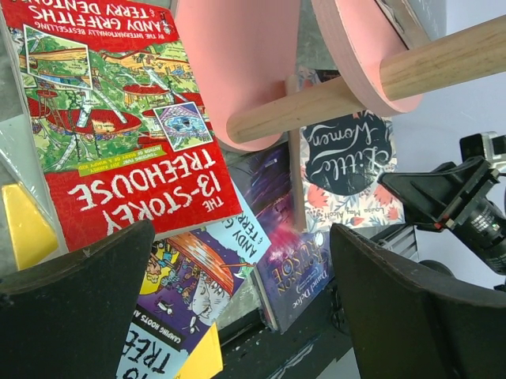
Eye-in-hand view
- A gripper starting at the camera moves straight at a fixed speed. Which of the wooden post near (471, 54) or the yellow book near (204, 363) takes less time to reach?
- The wooden post.
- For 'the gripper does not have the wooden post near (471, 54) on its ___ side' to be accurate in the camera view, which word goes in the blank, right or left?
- Left.
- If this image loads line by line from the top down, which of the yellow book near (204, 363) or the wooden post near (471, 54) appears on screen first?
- The wooden post.
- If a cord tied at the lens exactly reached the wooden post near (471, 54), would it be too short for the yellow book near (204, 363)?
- Yes.
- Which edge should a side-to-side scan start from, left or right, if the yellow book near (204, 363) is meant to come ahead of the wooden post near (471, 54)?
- Left.
